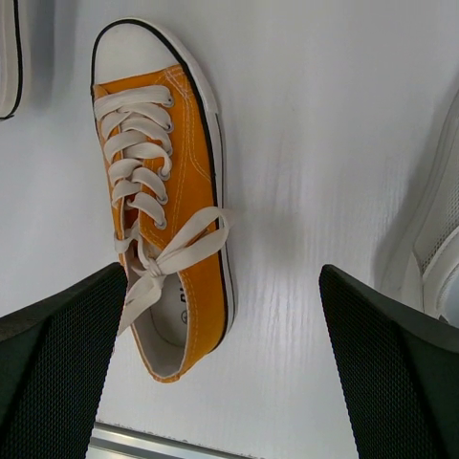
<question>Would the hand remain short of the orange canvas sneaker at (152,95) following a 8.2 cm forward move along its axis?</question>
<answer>yes</answer>
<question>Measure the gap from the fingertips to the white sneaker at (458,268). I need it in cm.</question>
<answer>Measured from the fingertips, the white sneaker at (458,268) is 12.7 cm away.</answer>
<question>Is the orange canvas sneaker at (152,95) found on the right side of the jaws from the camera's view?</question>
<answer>no</answer>
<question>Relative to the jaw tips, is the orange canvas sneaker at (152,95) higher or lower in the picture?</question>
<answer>In the picture, the orange canvas sneaker at (152,95) appears higher than the jaw tips.</answer>
